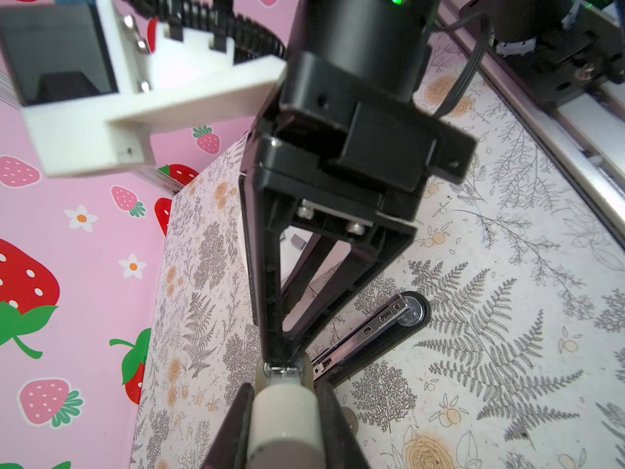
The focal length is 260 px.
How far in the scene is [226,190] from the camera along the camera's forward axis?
0.587 metres

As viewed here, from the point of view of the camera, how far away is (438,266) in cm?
28.4

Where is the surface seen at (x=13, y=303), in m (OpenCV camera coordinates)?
(-0.535, 0.115, 0.410)

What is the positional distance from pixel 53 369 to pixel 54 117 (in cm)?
58.5

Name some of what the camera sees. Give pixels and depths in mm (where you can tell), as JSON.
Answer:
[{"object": "staples", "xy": [298, 241]}, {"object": "white tray", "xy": [290, 266]}, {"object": "black stapler", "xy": [369, 337], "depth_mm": 266}, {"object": "table", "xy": [531, 324], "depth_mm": 230}, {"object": "beige stapler", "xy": [282, 426], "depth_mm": 67}]

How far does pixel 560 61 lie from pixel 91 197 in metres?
0.839

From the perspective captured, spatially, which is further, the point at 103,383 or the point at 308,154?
the point at 103,383

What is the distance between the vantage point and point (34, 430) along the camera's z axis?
0.373 m

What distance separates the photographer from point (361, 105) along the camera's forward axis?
74 mm

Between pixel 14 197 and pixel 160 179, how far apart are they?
0.332m

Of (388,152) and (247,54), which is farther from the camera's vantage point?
(247,54)

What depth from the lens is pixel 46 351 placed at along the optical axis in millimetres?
422

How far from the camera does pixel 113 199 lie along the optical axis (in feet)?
2.085

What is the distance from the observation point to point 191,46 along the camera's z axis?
0.300 ft

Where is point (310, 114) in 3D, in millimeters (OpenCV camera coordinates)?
(-1, -29, 70)

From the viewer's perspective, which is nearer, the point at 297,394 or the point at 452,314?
the point at 297,394

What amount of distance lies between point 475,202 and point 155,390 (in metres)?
0.593

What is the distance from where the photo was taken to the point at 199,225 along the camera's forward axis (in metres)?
0.600
